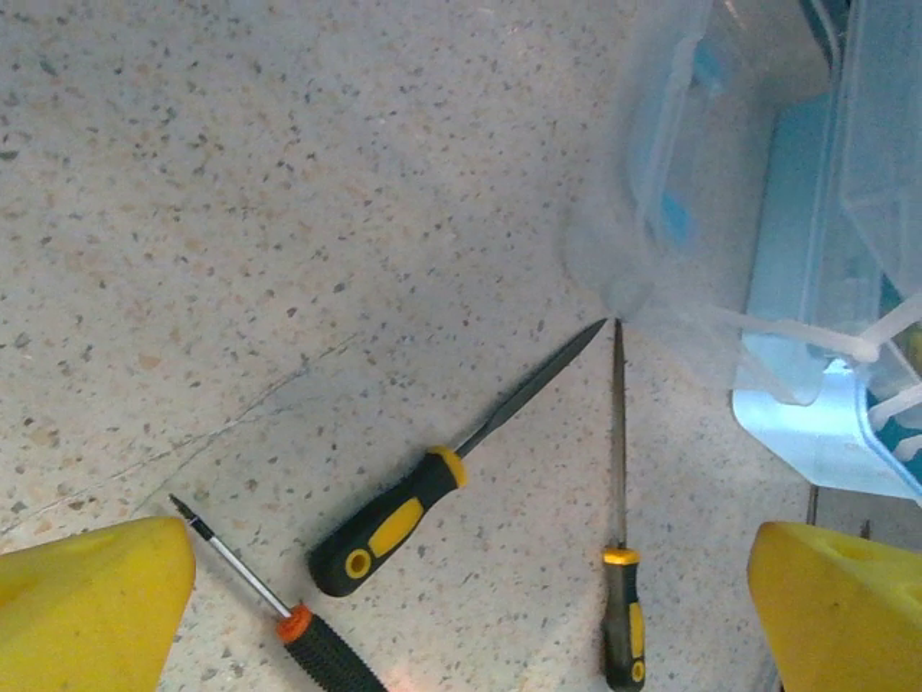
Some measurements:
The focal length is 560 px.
gripper-frame offset to the thin screwdriver at pixel column 623, row 622 ... right: 0.068 metres, down: 0.147 metres, forward: 0.097 metres
measured fingertip distance to the orange-collared screwdriver at pixel column 310, row 649 ... 0.097 metres
the yellow-handled screwdriver at pixel column 391, row 526 forward distance from tips along the approach axis ... 0.063 metres
